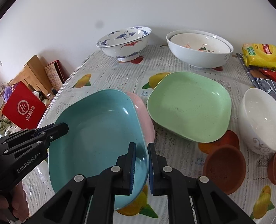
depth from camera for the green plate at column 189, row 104 That's 21.4cm.
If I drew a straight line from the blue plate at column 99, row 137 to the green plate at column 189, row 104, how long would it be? Approximately 17.1cm.
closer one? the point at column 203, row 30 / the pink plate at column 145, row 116 the pink plate at column 145, row 116
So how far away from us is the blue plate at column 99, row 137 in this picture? The camera is 15.7cm from the blue plate at column 99, row 137.
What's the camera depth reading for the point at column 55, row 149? I'd estimate 13.7cm.
